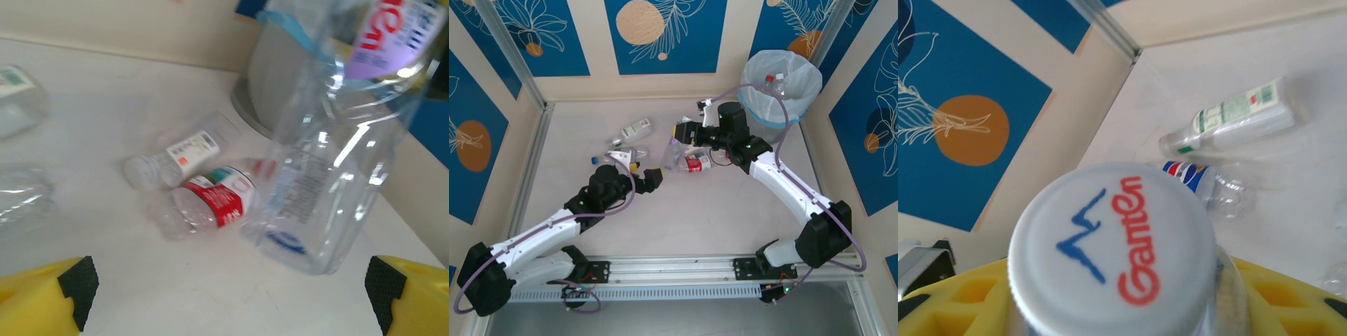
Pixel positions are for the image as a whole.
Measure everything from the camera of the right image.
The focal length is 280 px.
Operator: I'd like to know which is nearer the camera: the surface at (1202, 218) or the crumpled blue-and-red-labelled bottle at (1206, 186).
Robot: surface at (1202, 218)
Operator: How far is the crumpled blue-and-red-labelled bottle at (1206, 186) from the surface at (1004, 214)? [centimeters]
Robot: 53.7
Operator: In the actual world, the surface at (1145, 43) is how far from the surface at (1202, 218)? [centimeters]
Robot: 77.8
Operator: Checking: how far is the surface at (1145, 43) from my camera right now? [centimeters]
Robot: 75.8
